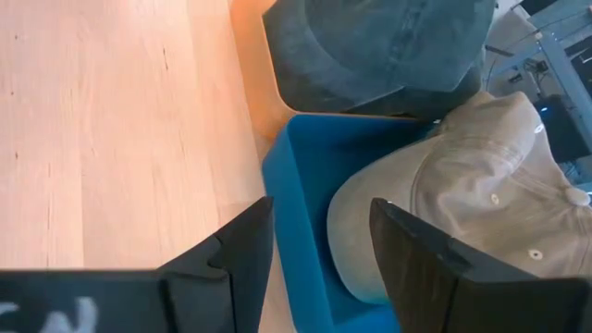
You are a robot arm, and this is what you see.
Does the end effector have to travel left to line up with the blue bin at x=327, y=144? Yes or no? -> no
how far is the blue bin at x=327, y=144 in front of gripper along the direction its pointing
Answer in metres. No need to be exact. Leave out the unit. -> 0.21
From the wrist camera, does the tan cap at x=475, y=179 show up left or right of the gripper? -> right
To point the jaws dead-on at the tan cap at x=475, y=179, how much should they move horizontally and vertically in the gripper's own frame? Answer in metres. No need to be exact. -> 0.13 to the right, then 0.04 down
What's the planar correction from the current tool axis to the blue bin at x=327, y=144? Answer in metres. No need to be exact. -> 0.02 to the right, then 0.04 down
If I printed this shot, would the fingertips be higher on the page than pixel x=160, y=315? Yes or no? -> yes
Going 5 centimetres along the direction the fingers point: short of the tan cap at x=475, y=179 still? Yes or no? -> yes
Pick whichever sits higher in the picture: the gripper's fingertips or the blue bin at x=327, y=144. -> the blue bin at x=327, y=144
